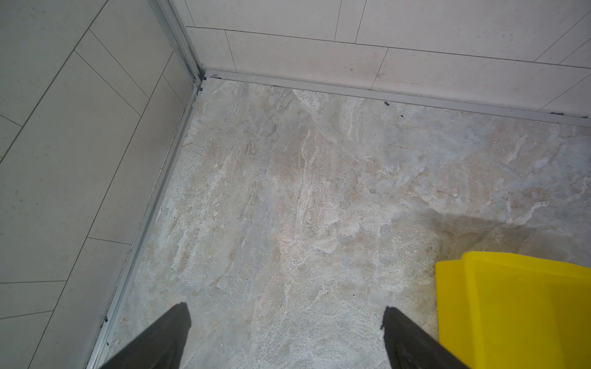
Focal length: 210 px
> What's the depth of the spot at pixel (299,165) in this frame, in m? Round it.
0.38 metres
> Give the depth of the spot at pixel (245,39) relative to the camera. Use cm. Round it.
40 centimetres
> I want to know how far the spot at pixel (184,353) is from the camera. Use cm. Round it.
30 centimetres
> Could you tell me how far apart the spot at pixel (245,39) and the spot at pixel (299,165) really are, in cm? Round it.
25 centimetres
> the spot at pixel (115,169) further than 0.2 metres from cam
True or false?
True
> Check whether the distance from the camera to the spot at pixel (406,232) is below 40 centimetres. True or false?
True
